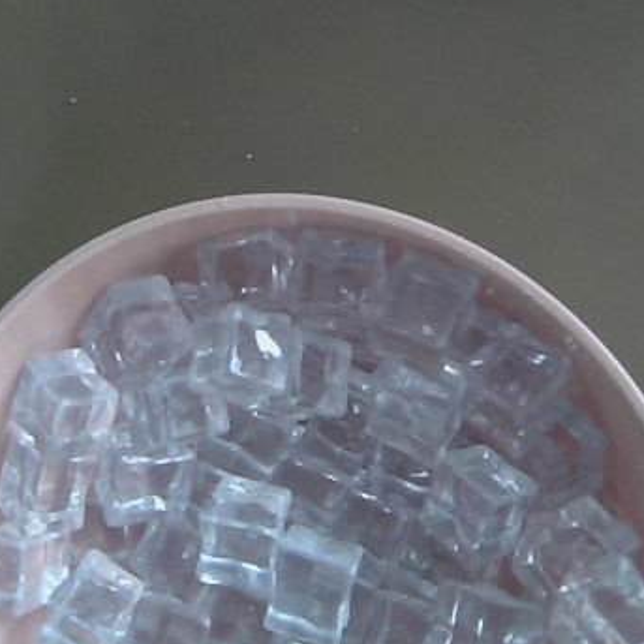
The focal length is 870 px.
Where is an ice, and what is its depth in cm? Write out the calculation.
Pixel: (10, 571)
Endpoints: (5, 613), (19, 531)
Size in the image = sqrt((19 - 5)**2 + (613 - 531)**2) = 83 px
Actual size ~ 2.2 cm
Depth = focal length * actual size / size in the image = 870 * 2.2 / 83 = 23.1 cm
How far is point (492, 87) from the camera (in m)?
0.302
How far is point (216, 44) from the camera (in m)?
0.318
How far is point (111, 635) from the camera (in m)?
0.248
